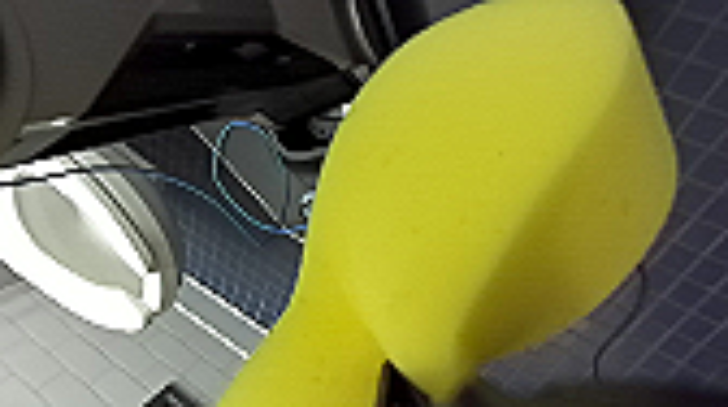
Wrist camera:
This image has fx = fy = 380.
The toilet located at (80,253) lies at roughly 81.6 cm from the camera.
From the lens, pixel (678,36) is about 50.4 cm away.
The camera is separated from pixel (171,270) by 68.1 cm.
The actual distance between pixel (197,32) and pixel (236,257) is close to 81.0 cm.
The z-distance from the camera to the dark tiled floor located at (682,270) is 60.6 cm.
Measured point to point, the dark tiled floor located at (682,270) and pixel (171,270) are 86.4 cm apart.
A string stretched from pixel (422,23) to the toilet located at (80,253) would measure 83.9 cm.
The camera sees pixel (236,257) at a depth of 99.3 cm.
